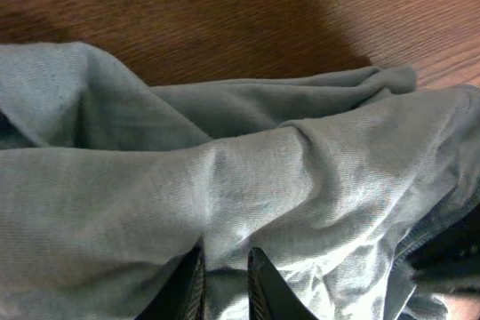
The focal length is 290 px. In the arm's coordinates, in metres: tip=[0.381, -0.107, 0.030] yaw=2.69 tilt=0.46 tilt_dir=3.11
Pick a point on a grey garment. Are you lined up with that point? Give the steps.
Grey garment: at (109, 170)
Where the gripper would land: (222, 258)
Error right in the picture ≈ -0.032 m
Error up in the picture ≈ 0.034 m
Picture right, in the arm's axes = (cos(yaw), sin(yaw)) = (cos(2.69), sin(2.69)) = (-0.900, 0.436)
Picture up, in the arm's axes = (-sin(yaw), cos(yaw)) = (-0.436, -0.900)
Move = error right × picture right + error up × picture up = -0.032 × (-0.900, 0.436) + 0.034 × (-0.436, -0.900) = (0.014, -0.045) m
New position = tip + move = (0.381, -0.107) + (0.014, -0.045) = (0.395, -0.152) m
Length of the move = √(0.014² + (-0.045)²) = 0.047 m
Lined up (within 0.02 m)? 0.047 ≥ 0.02, so no
